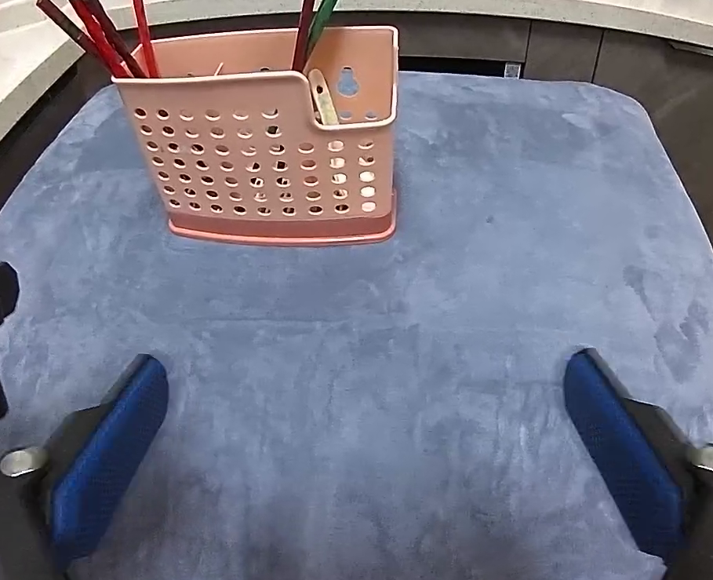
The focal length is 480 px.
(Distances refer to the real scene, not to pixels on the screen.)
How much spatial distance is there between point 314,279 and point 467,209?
0.441ft

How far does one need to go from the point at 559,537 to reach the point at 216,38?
38.1 cm

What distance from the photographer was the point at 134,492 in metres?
0.256

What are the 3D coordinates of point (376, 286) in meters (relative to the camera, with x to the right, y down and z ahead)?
(0.014, -0.002, 0.339)

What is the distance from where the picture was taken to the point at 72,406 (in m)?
0.288

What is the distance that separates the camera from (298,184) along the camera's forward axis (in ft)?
1.048

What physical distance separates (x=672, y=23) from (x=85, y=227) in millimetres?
815

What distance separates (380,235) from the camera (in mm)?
360

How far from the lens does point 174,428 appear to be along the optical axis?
0.281 m

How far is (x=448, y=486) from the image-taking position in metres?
0.255

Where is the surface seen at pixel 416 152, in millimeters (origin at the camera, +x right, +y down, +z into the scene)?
(54, -122, 421)

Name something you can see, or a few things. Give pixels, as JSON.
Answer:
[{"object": "pale spoon-like handle", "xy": [321, 96]}]

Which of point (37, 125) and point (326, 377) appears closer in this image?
point (326, 377)

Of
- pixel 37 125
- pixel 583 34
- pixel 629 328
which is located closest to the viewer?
pixel 629 328

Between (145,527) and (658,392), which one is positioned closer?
(145,527)

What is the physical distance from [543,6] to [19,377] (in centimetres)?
74.2

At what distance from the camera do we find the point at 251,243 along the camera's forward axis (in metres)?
0.367

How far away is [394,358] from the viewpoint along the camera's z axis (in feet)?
1.002
